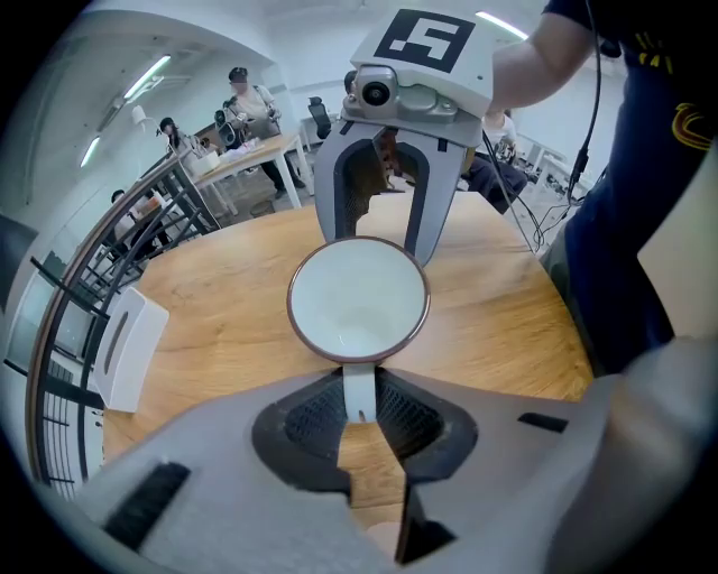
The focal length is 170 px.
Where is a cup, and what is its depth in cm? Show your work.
Position in the image: (357, 299)
Opposite edges: (287, 290), (402, 347)
Span in pixels = √((402 - 287)² + (347 - 290)²) = 128 px
True span ≈ 7.5 cm
Depth = focal length × true span / span in pixels = 170 × 7.5 / 128 = 10.0 cm
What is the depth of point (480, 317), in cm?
18.4
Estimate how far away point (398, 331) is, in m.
0.091
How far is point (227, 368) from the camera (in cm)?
17.1
